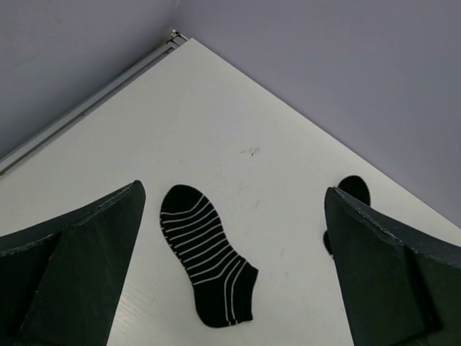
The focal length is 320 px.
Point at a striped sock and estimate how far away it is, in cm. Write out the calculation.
Location: (221, 277)
Edge pixels: (180, 185), (241, 322)
Apparent size = √((241 - 180)² + (322 - 185)²) = 150 px
True size ≈ 20.8 cm
Depth = focal length · true size / apparent size = 320 · 20.8 / 150 = 44.4 cm
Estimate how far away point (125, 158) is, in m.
0.471
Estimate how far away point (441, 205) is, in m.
0.707
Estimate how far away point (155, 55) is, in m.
0.645
